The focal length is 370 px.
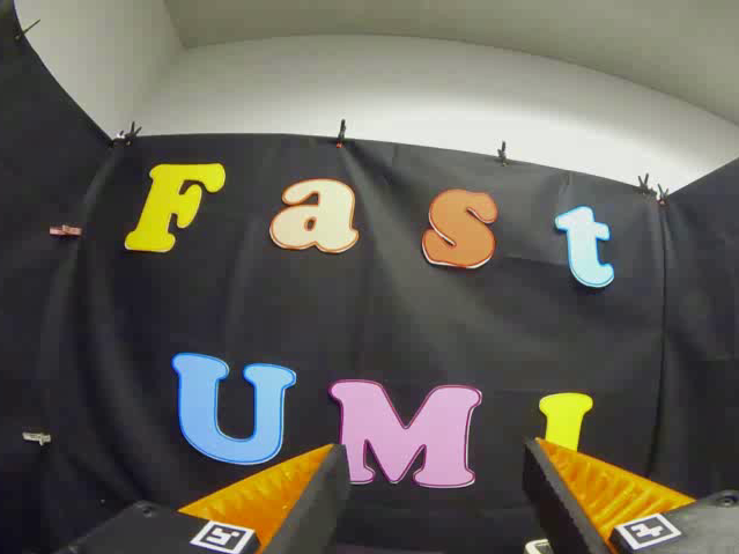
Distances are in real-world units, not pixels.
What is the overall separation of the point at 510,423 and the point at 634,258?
2.209 feet

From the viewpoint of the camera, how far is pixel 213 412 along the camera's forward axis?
0.790m

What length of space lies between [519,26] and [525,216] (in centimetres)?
142.2

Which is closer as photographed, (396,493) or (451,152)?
(396,493)

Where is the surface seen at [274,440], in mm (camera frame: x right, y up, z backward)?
(-236, -425, -765)

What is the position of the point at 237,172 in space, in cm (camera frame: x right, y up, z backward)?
(-39.3, 33.7, -99.4)

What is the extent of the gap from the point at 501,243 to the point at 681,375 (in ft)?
2.311

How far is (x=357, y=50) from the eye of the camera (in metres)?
1.590

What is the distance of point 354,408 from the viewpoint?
2.584 feet

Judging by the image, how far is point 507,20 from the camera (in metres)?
1.374

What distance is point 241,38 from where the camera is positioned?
171.4 centimetres

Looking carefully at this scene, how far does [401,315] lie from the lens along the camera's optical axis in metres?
0.862

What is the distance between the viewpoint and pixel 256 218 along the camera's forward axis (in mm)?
947

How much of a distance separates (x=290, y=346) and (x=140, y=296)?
468 millimetres

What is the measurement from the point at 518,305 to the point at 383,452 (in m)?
0.522

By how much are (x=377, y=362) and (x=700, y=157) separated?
205.1cm

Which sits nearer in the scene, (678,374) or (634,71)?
(678,374)

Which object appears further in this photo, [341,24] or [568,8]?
[341,24]

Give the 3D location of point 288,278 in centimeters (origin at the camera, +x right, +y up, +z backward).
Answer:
(-19.9, -0.3, -89.7)

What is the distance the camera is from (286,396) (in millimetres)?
803

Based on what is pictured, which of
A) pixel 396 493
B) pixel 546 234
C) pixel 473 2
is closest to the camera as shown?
pixel 396 493

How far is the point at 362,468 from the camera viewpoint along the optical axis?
0.735 metres

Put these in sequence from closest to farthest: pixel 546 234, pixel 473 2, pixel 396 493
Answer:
pixel 396 493
pixel 546 234
pixel 473 2
